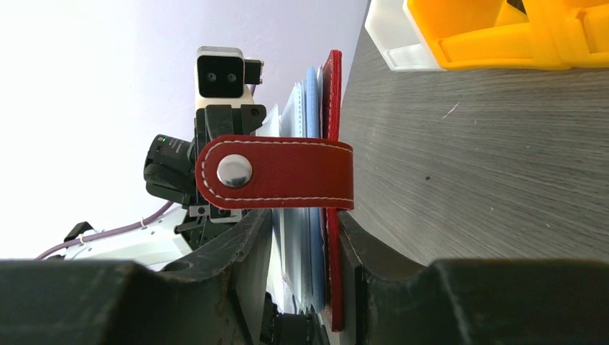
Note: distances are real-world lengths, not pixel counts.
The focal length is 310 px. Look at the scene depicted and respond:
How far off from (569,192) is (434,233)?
0.410 ft

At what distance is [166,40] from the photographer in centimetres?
69.6

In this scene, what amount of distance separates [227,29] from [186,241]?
0.531 metres

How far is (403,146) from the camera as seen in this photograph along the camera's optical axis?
0.380 m

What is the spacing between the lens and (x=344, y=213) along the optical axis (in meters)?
0.121

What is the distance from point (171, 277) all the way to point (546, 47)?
204 millimetres

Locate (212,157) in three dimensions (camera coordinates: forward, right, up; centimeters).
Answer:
(8.9, -2.7, 0.5)

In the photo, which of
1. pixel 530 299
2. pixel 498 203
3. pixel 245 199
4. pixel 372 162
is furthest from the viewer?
pixel 372 162

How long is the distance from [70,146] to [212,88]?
64.2 centimetres

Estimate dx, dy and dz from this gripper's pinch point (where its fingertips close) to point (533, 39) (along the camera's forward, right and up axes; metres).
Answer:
(0.016, 0.126, 0.089)

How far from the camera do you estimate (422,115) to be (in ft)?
1.155

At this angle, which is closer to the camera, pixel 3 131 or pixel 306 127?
pixel 306 127

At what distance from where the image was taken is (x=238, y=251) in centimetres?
8.3

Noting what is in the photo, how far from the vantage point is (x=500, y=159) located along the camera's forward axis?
9.02 inches

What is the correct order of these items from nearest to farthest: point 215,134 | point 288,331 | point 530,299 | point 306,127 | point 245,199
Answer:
1. point 530,299
2. point 245,199
3. point 306,127
4. point 215,134
5. point 288,331

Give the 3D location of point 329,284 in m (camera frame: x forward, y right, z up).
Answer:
(0.105, 0.008, -0.038)

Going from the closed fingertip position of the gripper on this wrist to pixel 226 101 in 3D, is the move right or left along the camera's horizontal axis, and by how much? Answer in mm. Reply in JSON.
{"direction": "left", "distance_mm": 72}

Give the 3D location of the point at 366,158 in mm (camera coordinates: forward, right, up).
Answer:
(493, 96, 24)

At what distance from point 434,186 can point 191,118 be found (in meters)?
0.612

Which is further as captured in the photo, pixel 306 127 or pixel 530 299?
pixel 306 127

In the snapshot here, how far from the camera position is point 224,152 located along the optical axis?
89mm

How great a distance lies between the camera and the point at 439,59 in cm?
26.4

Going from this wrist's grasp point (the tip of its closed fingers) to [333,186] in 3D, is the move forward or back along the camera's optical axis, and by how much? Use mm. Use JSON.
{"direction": "back", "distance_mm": 52}

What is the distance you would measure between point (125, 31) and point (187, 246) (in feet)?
1.859

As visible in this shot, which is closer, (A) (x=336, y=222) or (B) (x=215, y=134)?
(A) (x=336, y=222)

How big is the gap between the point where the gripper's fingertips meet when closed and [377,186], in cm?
30.0

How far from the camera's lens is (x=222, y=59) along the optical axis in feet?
0.894
